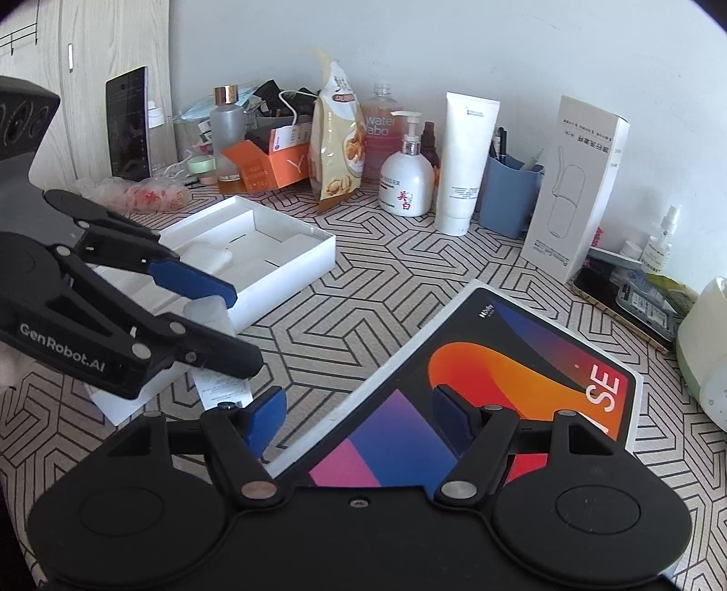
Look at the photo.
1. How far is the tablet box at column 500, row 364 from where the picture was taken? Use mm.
Roughly 211mm.
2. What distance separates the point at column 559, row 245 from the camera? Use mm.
Roughly 345mm.
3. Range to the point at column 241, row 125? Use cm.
Roughly 45.1cm.
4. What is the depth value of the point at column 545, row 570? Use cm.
Roughly 3.4cm.
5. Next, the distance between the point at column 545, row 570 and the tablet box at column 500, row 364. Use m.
Roughly 0.190m.
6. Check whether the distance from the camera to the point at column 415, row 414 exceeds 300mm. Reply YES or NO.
NO.
